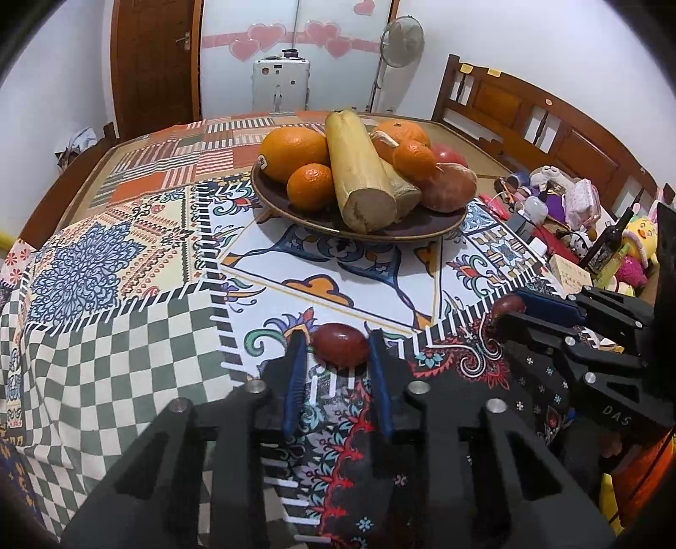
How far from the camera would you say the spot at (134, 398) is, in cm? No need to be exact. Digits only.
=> 9
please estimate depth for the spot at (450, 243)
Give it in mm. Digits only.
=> 208
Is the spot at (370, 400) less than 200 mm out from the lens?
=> yes
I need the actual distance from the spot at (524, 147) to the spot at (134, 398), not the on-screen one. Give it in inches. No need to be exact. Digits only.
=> 60
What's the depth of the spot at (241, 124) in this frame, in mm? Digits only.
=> 897
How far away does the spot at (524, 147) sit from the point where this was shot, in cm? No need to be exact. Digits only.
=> 95
